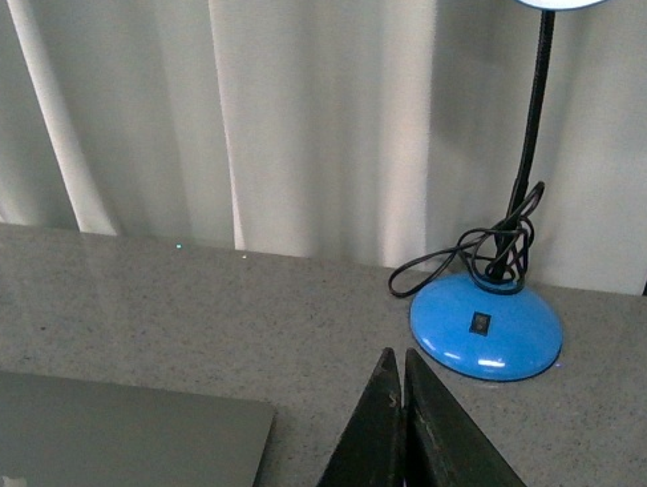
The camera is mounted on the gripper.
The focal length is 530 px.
Q: Let me know the depth of point 427,190. No need to be exact. Use a full sentence.
A: Along the camera's viewing axis, point 427,190 is 51 cm out.
Q: Work out how far point 521,35 is from the camera's viewpoint. No need to be exact. Use a full sentence.
A: The distance from the camera to point 521,35 comes out to 44 cm.
Q: Report the point-to-point distance between point 343,13 and point 427,190. No need to be exact. Use a full sentence.
A: In the real scene, point 343,13 and point 427,190 are separated by 18 cm, point to point.
